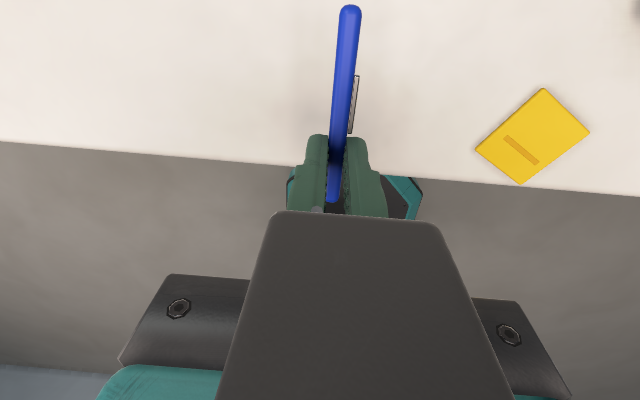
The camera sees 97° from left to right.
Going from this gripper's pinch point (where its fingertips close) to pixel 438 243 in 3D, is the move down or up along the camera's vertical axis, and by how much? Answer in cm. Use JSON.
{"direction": "down", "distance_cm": 3.7}

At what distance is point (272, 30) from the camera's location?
0.582 feet

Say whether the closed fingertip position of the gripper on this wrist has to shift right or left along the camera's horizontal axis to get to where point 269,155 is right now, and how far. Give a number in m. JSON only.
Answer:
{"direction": "left", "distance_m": 0.050}

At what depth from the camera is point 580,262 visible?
1263mm

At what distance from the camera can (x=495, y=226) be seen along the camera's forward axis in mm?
1171

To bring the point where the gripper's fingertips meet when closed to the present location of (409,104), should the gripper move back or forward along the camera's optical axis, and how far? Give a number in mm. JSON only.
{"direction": "forward", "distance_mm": 33}

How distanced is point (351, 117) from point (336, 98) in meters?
0.013

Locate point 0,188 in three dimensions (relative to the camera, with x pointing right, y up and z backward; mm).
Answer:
(-1354, 49, -1203)

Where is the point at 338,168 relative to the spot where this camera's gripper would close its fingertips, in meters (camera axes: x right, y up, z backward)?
(0.001, -0.012, 0.001)

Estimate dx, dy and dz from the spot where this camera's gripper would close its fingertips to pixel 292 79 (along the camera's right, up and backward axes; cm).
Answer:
(-2.8, 5.2, -2.8)

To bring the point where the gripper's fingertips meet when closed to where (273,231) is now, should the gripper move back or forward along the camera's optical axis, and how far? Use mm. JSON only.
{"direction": "back", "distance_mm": 119}

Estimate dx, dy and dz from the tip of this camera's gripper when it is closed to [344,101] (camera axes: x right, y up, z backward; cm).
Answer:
(0.3, 1.9, 2.4)

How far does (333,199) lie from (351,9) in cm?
9.9

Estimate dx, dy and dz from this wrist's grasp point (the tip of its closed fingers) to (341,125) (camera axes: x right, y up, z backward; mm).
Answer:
(2, 9, 16)

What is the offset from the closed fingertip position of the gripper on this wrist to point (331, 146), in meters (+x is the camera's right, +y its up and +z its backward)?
(-0.003, 0.000, 0.009)

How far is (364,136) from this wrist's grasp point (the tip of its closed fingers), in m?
0.058

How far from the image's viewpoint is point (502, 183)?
23.4 cm

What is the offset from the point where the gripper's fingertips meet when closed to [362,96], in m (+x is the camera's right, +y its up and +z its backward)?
(0.020, 0.042, -0.032)

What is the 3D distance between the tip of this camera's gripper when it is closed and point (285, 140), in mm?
68
